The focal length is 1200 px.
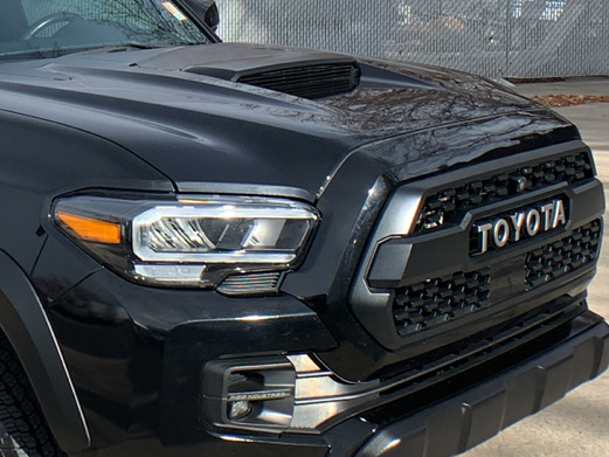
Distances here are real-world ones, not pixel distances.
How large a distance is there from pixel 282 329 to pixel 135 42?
1.62m

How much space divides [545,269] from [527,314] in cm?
12

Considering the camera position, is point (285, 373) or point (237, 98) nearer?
point (285, 373)

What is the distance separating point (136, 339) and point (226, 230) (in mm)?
298

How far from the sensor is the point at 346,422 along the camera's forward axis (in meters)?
2.60

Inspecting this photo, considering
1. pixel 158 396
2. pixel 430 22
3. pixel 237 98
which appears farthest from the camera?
pixel 430 22

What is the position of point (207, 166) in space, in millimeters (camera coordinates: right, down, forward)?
(-206, -131, 2551)

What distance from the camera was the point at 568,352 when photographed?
320 cm

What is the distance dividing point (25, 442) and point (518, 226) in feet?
4.18

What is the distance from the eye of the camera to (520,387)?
2970 millimetres

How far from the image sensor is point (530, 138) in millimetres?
3118

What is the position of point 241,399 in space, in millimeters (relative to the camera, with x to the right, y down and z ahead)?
(-131, 349, 2486)

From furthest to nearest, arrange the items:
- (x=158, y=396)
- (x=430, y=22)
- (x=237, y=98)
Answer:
(x=430, y=22)
(x=237, y=98)
(x=158, y=396)

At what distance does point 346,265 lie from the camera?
8.41 feet

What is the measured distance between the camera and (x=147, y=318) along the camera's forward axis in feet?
7.97

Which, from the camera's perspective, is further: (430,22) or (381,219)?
(430,22)

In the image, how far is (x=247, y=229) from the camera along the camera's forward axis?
2540 mm

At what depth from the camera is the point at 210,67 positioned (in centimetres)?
334

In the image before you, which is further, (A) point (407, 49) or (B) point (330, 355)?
(A) point (407, 49)

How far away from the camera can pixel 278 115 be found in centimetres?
284

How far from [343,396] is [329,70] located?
3.72 ft

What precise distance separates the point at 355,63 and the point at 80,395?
5.03 ft

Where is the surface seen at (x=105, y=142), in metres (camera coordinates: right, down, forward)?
(-0.43, -0.19, 2.58)
